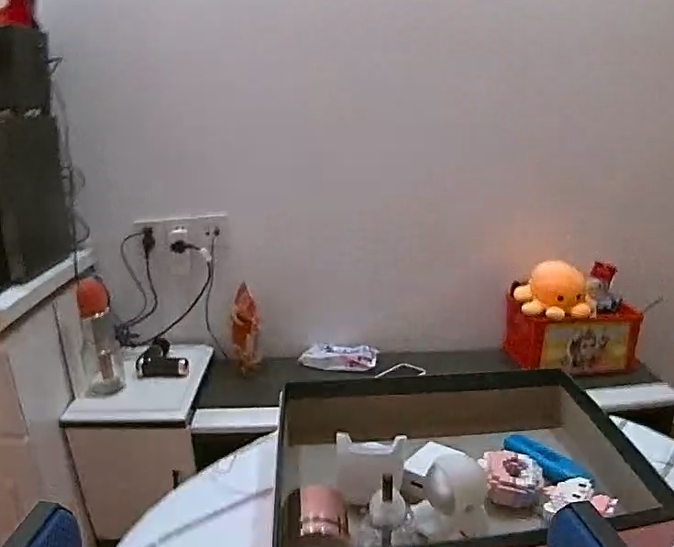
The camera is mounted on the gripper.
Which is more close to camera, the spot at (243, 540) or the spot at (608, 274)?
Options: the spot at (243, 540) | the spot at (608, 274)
the spot at (243, 540)

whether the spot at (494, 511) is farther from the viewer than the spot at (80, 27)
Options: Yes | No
No

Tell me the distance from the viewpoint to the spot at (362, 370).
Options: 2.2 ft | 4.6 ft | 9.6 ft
4.6 ft

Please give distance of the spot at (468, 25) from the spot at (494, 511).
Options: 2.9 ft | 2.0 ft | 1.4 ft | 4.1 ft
4.1 ft

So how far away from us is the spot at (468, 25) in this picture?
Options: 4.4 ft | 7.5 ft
4.4 ft

